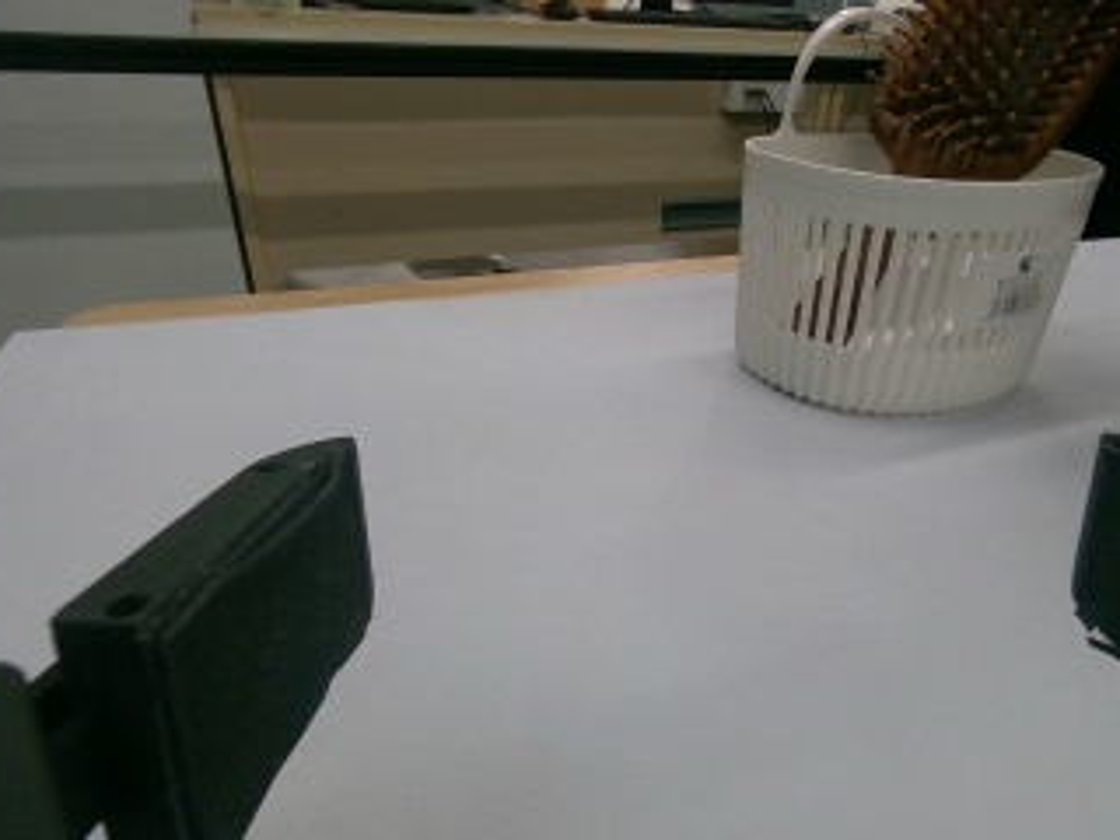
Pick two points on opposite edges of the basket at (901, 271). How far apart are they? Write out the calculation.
Real size ≈ 14.0 cm
Edges: (746, 168), (1057, 284)
Size in pixels = √((1057 − 746)² + (284 − 168)²) = 332 px
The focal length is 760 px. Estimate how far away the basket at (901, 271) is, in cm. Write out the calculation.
Depth = focal length × real size / size in pixels = 760 × 14.0 / 332 = 32.0 cm
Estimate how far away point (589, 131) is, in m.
1.46
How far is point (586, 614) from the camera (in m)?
0.22
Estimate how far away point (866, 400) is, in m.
0.32
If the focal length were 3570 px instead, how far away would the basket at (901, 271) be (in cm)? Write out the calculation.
Depth = focal length × real size / size in pixels = 3570 × 14.0 / 332 = 150.5 cm
